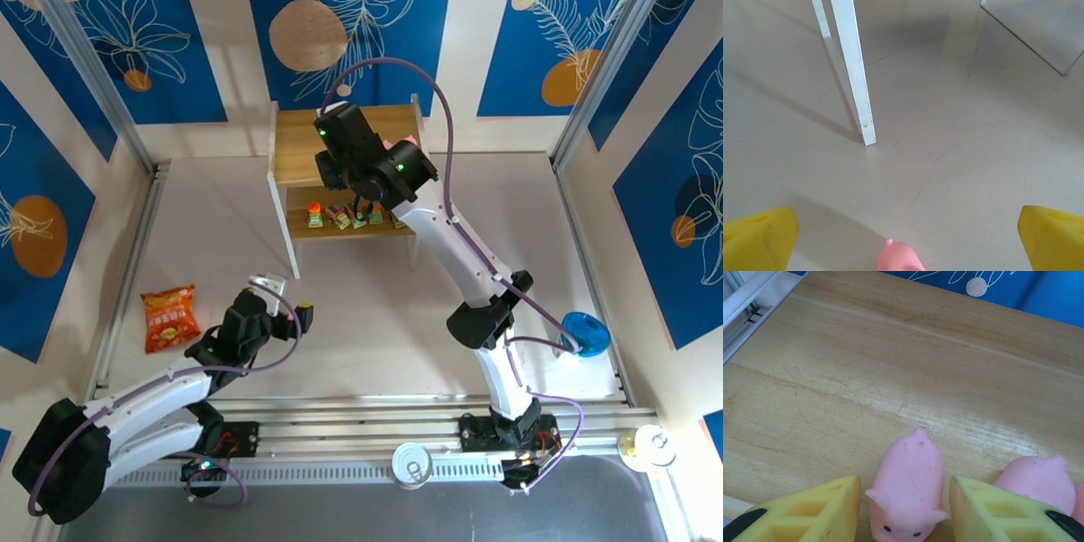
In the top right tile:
Is the table near (854, 73) more remote from the camera than the spot at pixel (777, 27)? Return a boolean. False
Identify whichever of the spot at pixel (830, 242) and the spot at pixel (983, 176) lies farther from the camera. Reply in plain English. The spot at pixel (983, 176) is farther.
Determine whether the spot at pixel (1038, 42) or the spot at pixel (840, 166) is closer to the camera. Reply in plain English. The spot at pixel (840, 166) is nearer.
How far back from the lens is the spot at pixel (974, 158)? Reply in plain English. Around 8.7 inches.
Estimate the camera's range to the spot at pixel (1057, 27). Reply in plain English. Close to 14.5 inches.
